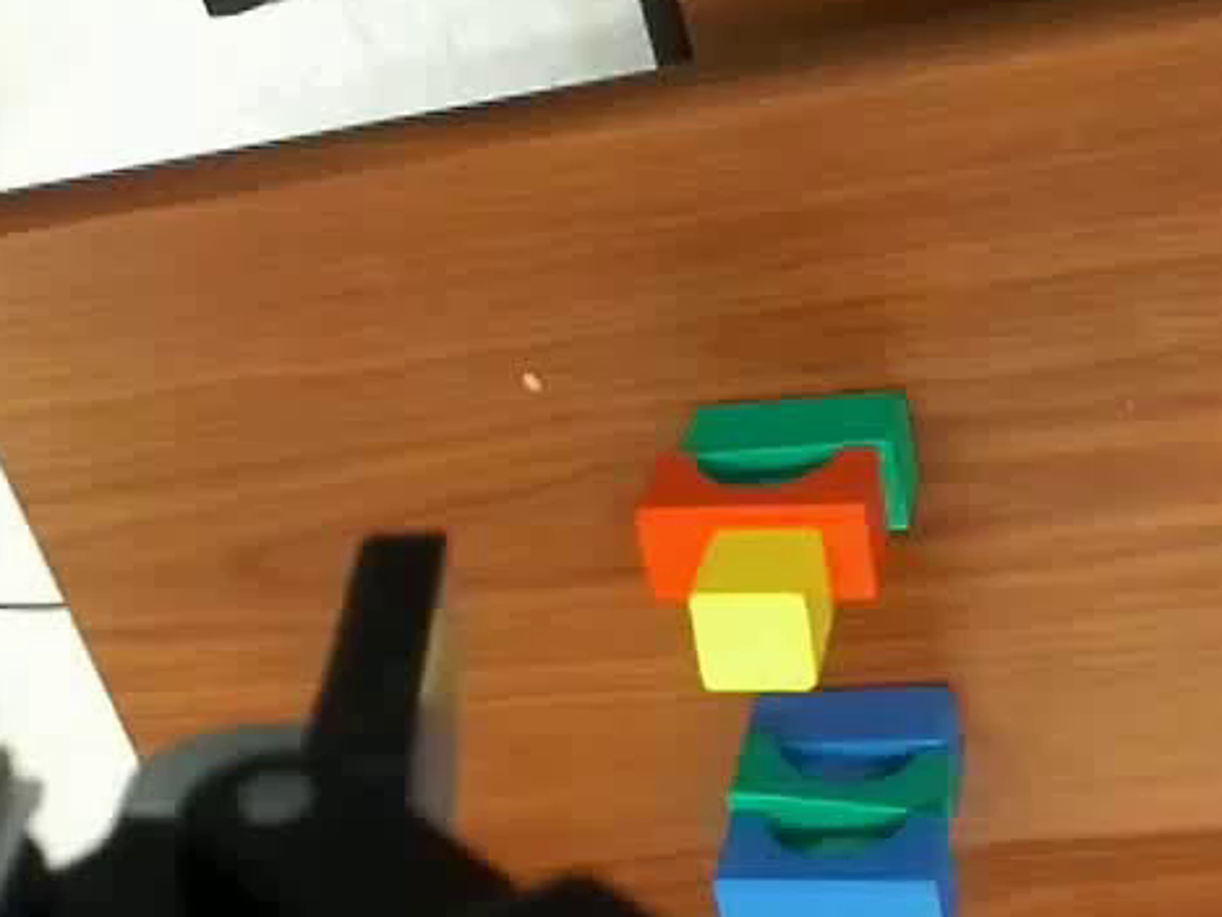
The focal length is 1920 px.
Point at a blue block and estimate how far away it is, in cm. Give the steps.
Pixel: (847, 897)
Edge pixels: (716, 892), (954, 892)
Apparent span = 954 − 716 = 238 px
Actual span ≈ 6.3 cm
Distance = focal length × actual span ÷ apparent span = 1920 × 6.3 ÷ 238 = 50.8 cm
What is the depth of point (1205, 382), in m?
0.506
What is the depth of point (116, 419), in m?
0.597
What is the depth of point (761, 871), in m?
0.511
